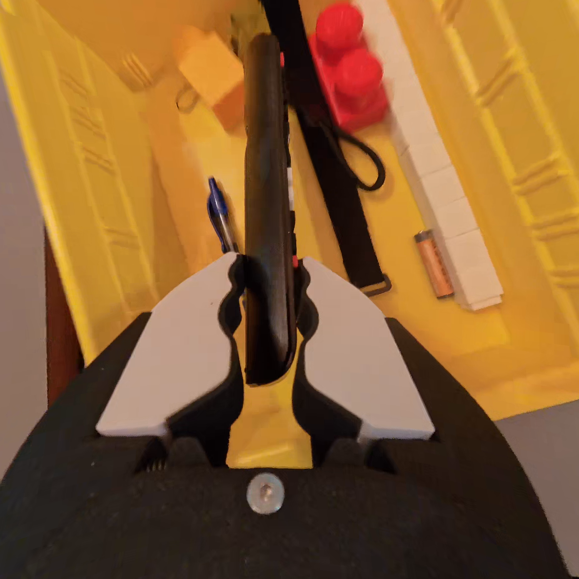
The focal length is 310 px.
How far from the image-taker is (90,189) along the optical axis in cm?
15.1

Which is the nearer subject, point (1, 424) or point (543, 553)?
point (543, 553)

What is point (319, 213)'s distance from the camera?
8.37 inches

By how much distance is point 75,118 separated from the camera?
15.8 centimetres

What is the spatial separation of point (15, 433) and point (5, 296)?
4.23 inches

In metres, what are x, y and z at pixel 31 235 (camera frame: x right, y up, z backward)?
(-0.207, 0.044, -0.234)

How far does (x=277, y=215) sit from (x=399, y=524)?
0.354ft

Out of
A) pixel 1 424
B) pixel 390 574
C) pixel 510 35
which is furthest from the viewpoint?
pixel 1 424

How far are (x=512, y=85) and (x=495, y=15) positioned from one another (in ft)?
0.10

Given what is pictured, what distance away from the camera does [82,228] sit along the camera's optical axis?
5.47 inches

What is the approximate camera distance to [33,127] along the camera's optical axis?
129 mm

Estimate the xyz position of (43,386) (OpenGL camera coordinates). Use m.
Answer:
(-0.190, -0.074, -0.229)

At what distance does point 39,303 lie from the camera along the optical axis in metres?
0.23

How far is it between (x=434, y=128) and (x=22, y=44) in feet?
0.72

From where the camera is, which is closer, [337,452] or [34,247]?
[337,452]

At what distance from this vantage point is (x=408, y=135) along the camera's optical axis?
0.19 metres

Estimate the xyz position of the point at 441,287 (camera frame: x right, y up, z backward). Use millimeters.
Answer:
(91, 2, -195)

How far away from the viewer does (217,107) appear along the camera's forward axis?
0.19m

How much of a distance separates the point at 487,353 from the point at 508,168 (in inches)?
4.11

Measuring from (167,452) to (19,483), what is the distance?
0.03 meters

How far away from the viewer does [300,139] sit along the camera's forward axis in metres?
0.21

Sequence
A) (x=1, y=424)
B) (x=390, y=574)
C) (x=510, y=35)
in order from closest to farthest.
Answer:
1. (x=390, y=574)
2. (x=510, y=35)
3. (x=1, y=424)
